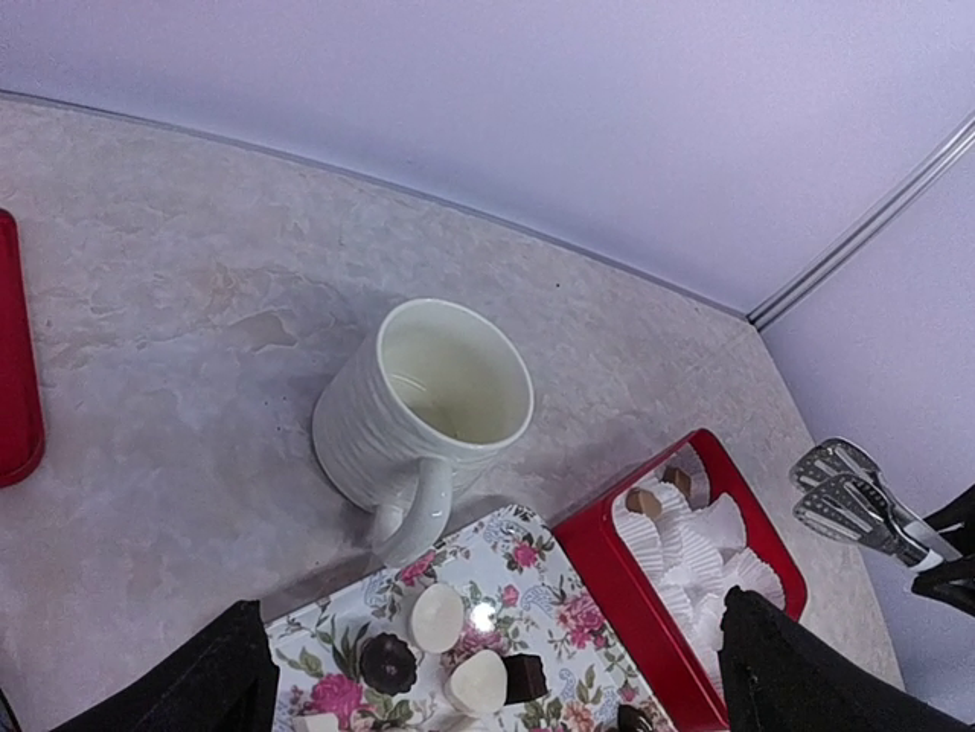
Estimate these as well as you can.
- If the dark sweet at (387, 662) were picked up and set down right beside the white mug, would it have moved mostly toward the camera or away from the camera?
- away from the camera
- First claim: the dark sweet is closer to the camera than the white mug. Second claim: the white mug is closer to the camera than the dark sweet. Which should be accepted, the first claim or the second claim?
- the first claim
- To line up the gripper with the dark sweet, which way, right or left, should the gripper be moved in the camera's view?
- left
